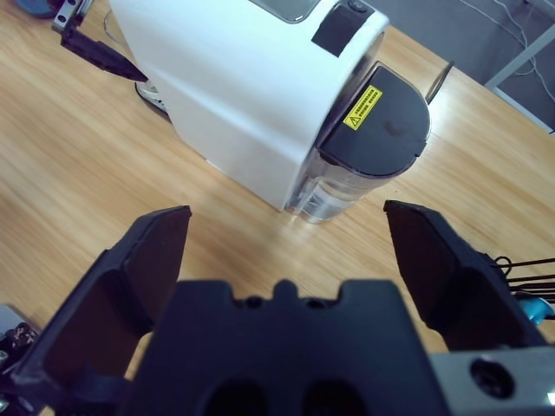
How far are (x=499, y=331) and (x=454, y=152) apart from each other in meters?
0.442

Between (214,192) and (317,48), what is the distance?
0.236m

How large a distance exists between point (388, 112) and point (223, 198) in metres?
0.225

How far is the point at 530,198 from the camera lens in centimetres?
41.8

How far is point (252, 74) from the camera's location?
17.4 cm

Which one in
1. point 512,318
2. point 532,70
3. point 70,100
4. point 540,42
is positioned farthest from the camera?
point 532,70

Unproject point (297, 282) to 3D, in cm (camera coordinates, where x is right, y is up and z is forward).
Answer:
(1.7, -8.1, 33.3)

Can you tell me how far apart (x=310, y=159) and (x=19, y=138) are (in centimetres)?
39.6

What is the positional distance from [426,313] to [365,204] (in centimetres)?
30.1

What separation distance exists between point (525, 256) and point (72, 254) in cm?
63.1

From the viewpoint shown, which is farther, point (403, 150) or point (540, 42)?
point (540, 42)

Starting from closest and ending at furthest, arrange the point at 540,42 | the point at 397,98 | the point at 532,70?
1. the point at 397,98
2. the point at 540,42
3. the point at 532,70

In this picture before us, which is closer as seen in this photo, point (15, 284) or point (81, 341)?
point (81, 341)

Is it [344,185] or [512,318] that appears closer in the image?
[512,318]

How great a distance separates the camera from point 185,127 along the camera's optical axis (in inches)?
12.14

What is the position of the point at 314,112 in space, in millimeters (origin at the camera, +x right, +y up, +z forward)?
(20, 72, 171)

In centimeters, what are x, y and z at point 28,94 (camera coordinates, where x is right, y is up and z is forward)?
(-36.0, 17.6, 34.7)

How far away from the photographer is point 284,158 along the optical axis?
0.729 feet

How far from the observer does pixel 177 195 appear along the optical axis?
0.340 meters

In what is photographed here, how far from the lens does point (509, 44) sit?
1.666 m

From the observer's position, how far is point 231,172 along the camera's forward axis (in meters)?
0.338

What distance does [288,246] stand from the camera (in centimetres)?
34.4

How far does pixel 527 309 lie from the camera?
10.03 inches
